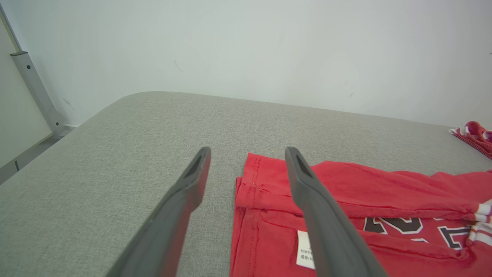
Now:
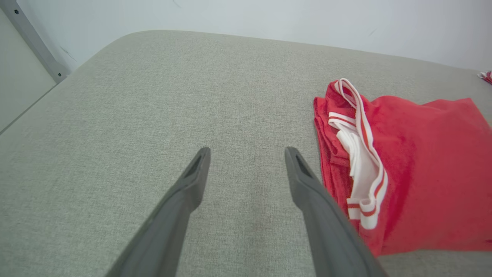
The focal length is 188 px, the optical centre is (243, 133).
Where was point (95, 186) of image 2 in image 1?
[89, 255]
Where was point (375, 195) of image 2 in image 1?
hidden
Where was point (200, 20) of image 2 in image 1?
[199, 82]
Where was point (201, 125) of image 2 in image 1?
hidden
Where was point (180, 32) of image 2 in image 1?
[181, 94]
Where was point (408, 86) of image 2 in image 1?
[387, 146]
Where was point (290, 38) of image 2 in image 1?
[279, 98]
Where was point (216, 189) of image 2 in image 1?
[213, 259]
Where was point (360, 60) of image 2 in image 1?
[342, 122]
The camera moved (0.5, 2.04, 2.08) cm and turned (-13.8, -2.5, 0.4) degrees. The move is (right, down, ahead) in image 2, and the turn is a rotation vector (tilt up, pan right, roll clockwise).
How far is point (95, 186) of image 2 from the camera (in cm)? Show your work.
Same point in image 1: (89, 255)
Lens distortion: too large to triangulate
Depth by eye ~ 16.7 cm
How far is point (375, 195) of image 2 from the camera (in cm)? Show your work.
Same point in image 1: hidden, so can't triangulate
Depth by eye ~ 12.7 cm
